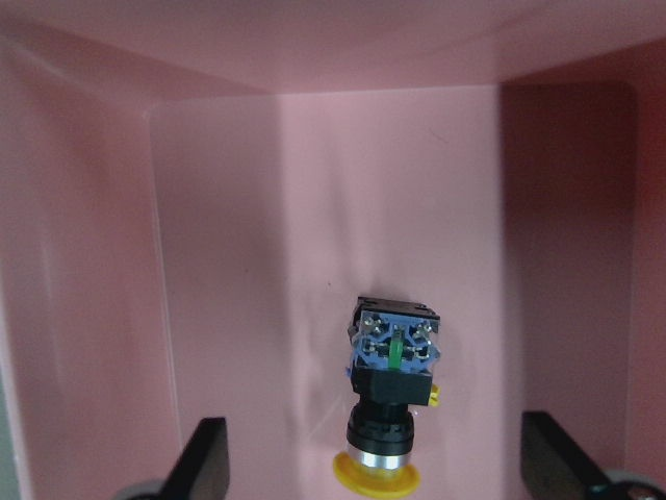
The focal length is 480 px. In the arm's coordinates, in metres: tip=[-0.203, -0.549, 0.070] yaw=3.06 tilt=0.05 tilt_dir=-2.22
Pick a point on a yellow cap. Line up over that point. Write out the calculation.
Yellow cap: at (378, 483)
Going straight down, the gripper lands at: (361, 384)
Gap right in the picture ≈ 0.005 m
Gap up in the picture ≈ -0.042 m
Picture right, in the arm's axes = (cos(yaw), sin(yaw)) = (cos(3.06), sin(3.06)) = (-0.997, 0.082)
Picture up, in the arm's axes = (-sin(yaw), cos(yaw)) = (-0.082, -0.997)
Move = gap right × picture right + gap up × picture up = 0.005 × (-0.997, 0.082) + (-0.042) × (-0.082, -0.997) = (-0.002, 0.042) m
Target = tip + move = (-0.203, -0.549) + (-0.002, 0.042) = (-0.205, -0.507) m
Distance to move = √((-0.002)² + 0.042²) = 0.042 m
Lined up before moving (within 0.02 m)? 0.042 ≥ 0.02, so no
